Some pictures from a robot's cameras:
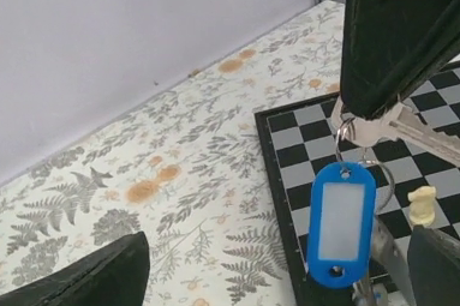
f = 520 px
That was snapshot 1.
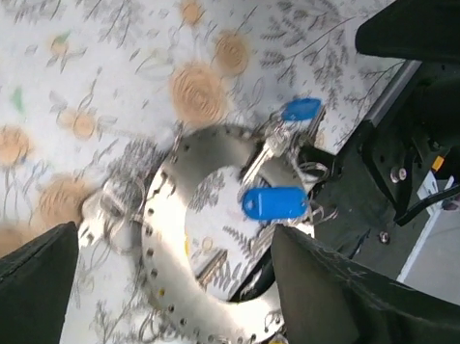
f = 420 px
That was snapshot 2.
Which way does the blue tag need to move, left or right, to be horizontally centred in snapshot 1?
Left
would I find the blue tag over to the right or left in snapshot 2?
Right
